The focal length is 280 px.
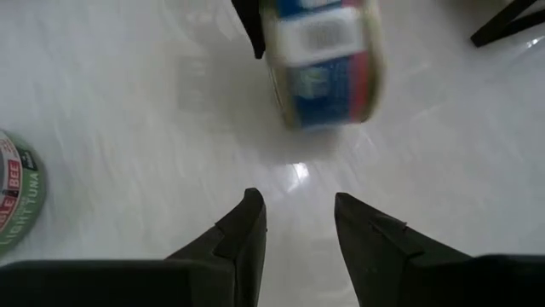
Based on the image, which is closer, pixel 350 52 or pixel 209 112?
pixel 350 52

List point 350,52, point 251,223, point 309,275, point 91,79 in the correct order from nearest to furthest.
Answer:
point 251,223 < point 350,52 < point 309,275 < point 91,79

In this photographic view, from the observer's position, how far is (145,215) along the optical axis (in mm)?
166

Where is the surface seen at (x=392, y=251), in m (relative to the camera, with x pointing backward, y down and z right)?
(-0.063, 0.022, 0.026)

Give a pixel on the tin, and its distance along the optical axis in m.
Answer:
[324,63], 0.121 m

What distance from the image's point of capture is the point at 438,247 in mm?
63

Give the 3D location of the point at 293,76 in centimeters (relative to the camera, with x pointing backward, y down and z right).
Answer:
(-12.5, -3.6, 0.7)

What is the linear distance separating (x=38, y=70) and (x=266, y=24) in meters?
0.166

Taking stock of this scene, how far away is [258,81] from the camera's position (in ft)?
0.650

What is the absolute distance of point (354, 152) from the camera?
19.0cm

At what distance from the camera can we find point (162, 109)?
0.186 m

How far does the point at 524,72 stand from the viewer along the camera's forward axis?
222mm

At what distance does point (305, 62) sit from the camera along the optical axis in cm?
12.1

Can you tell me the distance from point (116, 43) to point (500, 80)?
0.294 metres

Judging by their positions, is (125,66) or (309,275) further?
(125,66)

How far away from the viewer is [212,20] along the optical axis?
208 millimetres

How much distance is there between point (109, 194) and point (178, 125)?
5.9cm

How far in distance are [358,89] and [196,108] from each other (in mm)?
111
